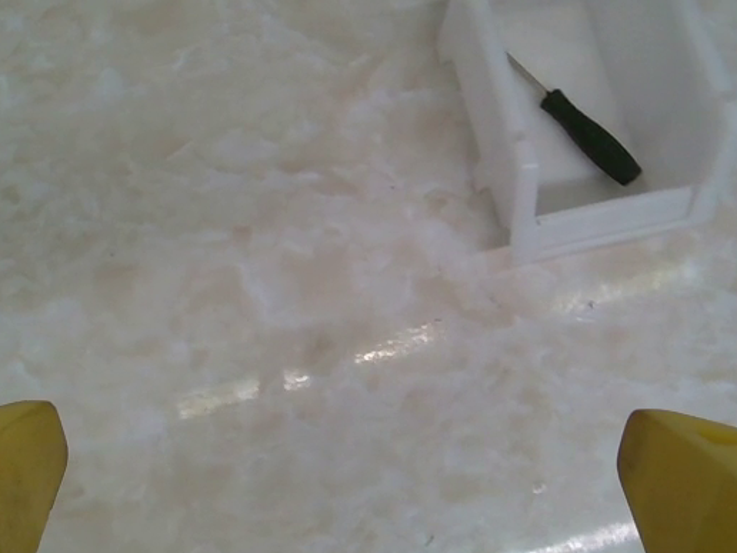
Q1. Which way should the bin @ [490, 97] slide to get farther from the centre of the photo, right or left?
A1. right

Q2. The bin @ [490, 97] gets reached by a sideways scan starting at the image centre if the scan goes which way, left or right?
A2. right

